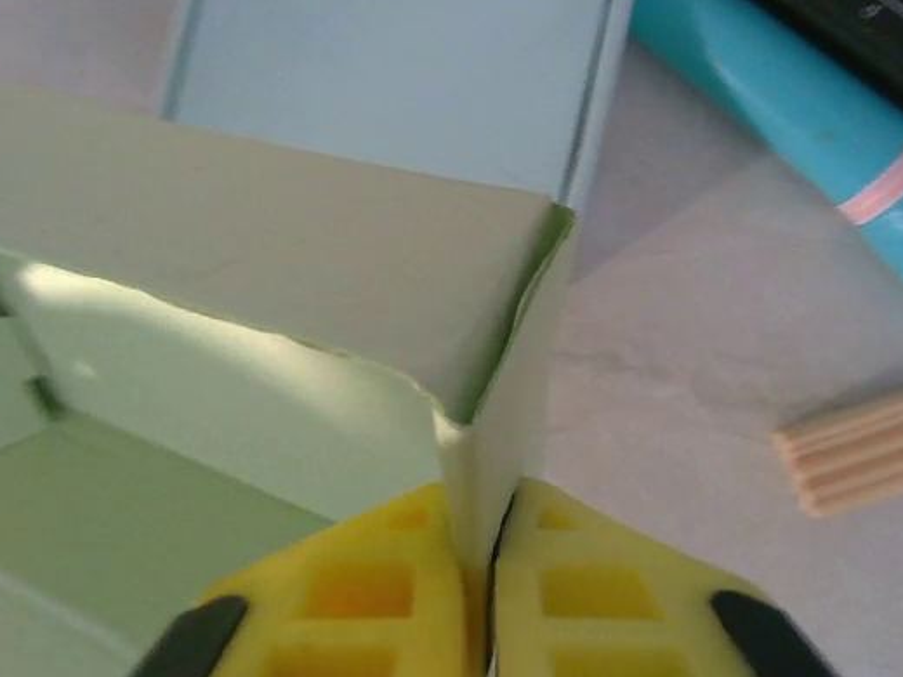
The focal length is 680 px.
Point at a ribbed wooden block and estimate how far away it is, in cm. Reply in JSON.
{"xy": [902, 441], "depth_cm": 22.5}
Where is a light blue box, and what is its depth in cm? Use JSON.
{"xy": [469, 72], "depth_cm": 22.7}
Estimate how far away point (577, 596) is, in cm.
7.2
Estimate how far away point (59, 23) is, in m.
0.297
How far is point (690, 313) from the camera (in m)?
0.252
